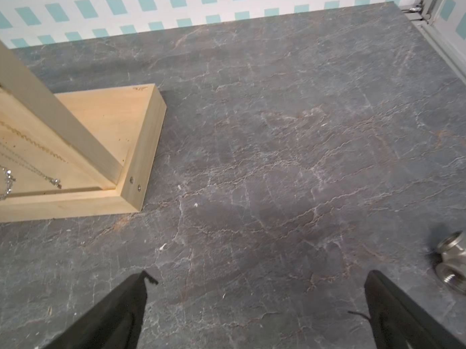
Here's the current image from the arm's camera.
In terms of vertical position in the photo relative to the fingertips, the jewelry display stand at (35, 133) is further up.
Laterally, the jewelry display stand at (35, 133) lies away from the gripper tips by 158 millimeters to the left.
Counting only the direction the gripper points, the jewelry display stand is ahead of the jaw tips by 89 millimeters.
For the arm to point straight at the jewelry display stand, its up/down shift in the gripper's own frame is 34 millimeters up.
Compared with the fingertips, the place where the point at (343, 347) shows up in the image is lower.
